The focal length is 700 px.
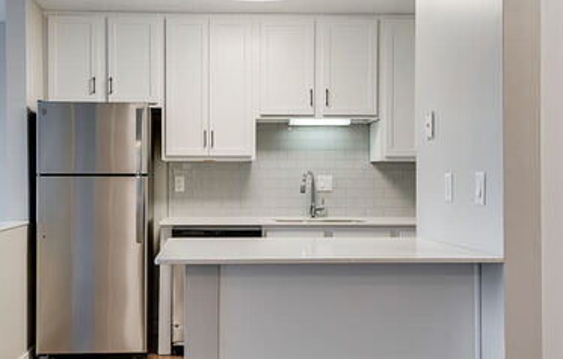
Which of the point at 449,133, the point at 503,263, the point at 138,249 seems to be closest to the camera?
the point at 503,263

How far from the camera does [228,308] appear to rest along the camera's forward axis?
248 centimetres

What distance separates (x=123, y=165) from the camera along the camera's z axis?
173 inches

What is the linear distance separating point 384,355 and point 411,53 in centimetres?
297

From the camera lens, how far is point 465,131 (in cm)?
271

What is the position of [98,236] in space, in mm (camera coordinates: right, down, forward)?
(-1159, 359, 4383)

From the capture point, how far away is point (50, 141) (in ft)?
14.2

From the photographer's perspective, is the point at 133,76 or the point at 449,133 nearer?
the point at 449,133

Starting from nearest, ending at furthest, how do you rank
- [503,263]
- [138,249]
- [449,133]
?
[503,263], [449,133], [138,249]

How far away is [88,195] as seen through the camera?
4.37 m

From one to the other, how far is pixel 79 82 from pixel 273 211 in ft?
5.57

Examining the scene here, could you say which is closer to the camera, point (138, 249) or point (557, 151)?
point (557, 151)

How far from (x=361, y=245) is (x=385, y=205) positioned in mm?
2531

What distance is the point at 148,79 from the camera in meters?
4.78

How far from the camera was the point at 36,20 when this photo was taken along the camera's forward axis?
457cm

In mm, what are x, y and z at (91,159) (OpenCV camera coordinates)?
(-1201, -129, 4374)

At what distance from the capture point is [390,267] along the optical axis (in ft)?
8.28

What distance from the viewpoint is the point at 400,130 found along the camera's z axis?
5021 mm

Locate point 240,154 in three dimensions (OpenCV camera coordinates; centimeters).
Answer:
(-29, -17, 491)

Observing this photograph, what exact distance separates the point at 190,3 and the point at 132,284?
1.87 meters

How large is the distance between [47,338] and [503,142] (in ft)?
10.3

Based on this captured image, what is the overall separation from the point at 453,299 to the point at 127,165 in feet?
8.19

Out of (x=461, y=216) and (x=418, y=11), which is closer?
(x=461, y=216)
